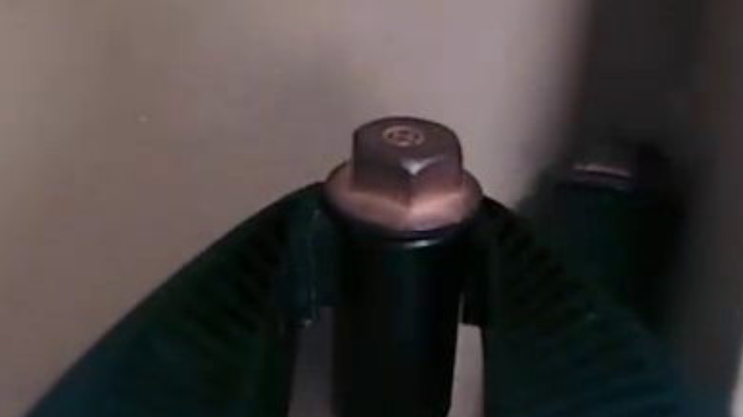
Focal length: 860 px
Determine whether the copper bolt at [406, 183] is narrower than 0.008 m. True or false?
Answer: False.
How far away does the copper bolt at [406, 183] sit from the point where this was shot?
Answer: 0.117 m.
